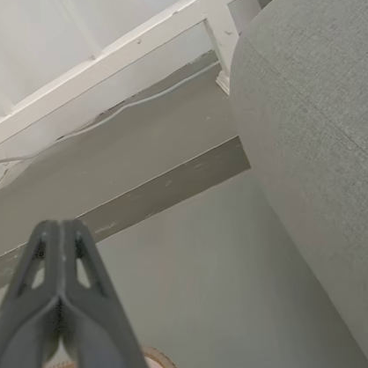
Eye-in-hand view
Query: I'm checking: the spot at (242, 233) further than 300 mm from the camera?
Result: Yes
Query: Determine whether the spot at (105, 173) is positioned at a distance of less than 1000 mm from the camera.
Result: Yes
Query: How far into the scene is the spot at (217, 276), counting from the camera? Give it in millimeters. Leave out the unit.
Result: 652
